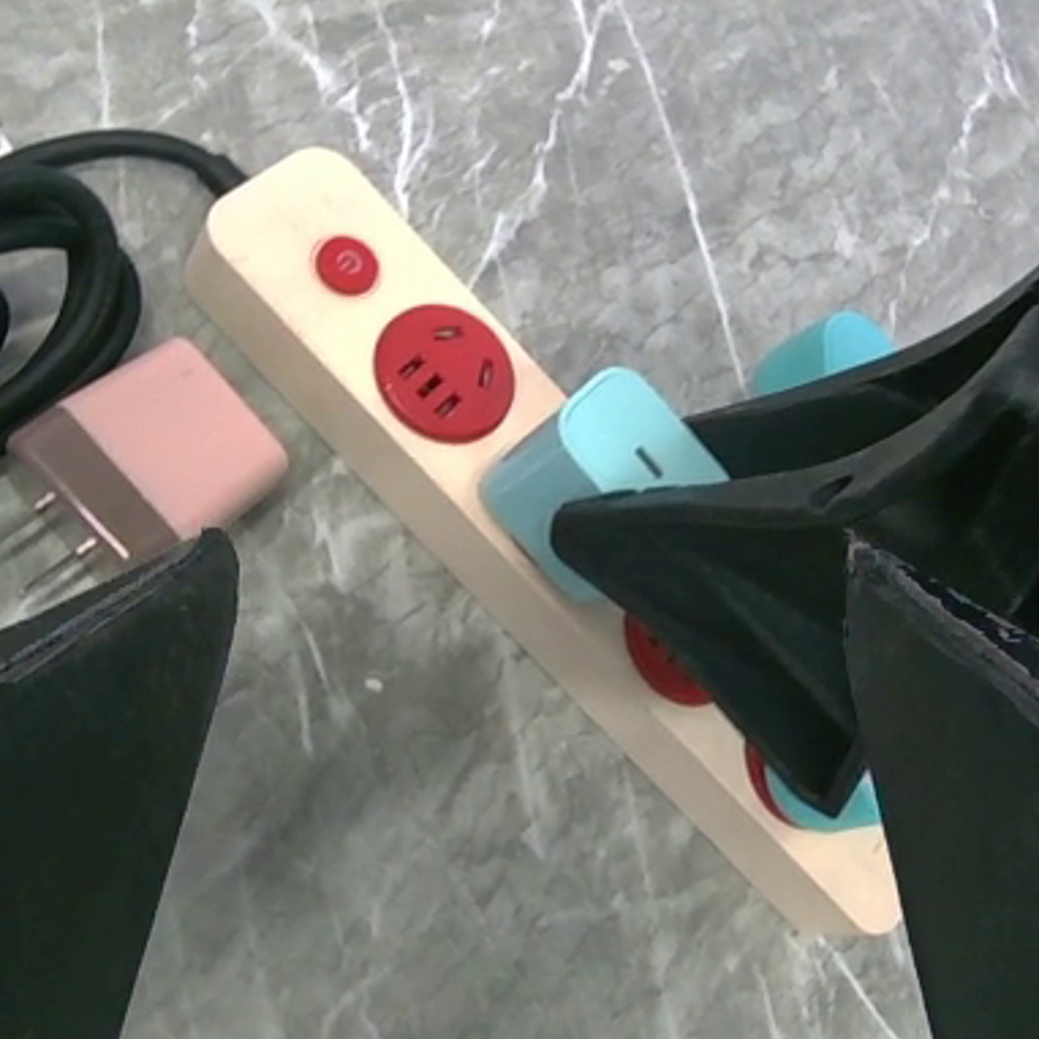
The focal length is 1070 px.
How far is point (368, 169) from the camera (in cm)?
30.8
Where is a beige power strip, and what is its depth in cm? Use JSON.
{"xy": [305, 314], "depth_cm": 25.1}
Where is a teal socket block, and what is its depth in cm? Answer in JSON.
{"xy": [839, 341], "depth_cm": 28.9}
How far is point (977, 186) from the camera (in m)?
0.454
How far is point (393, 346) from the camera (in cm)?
25.7
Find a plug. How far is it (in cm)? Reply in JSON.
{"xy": [156, 455], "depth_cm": 22.5}
